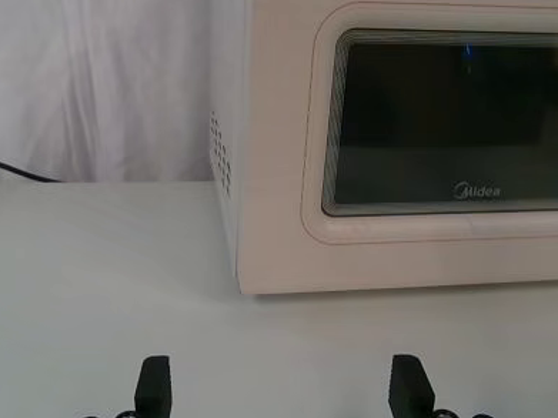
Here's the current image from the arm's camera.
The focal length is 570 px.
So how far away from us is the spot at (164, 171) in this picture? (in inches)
The depth is 27.3 inches.
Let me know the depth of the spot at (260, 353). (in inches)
Roughly 14.5 inches from the viewpoint.
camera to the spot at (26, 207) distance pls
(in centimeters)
I'd estimate 54.6 centimeters.
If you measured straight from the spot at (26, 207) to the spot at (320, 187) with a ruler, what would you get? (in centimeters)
approx 32.6 centimeters
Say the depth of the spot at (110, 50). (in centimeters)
Around 62.0 centimeters.
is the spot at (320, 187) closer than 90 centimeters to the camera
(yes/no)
Yes
